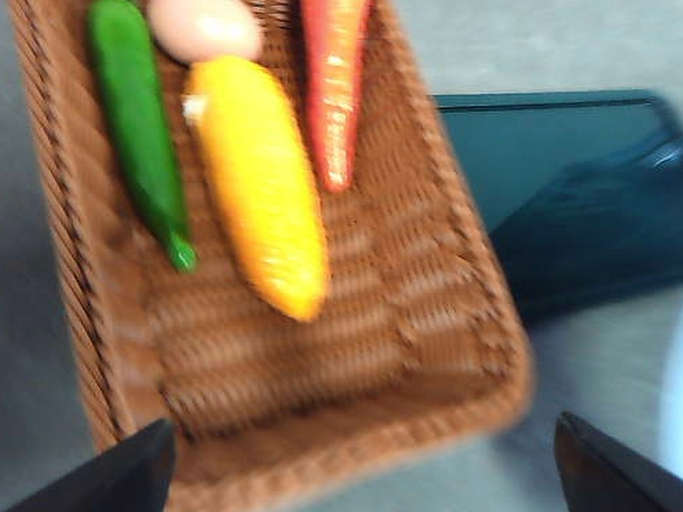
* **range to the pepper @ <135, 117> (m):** 0.313
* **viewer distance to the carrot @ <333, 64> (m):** 0.353
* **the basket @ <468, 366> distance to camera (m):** 0.315
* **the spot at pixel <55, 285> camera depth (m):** 0.306
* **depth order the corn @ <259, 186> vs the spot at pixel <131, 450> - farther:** corn @ <259, 186>
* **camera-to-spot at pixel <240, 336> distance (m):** 0.314
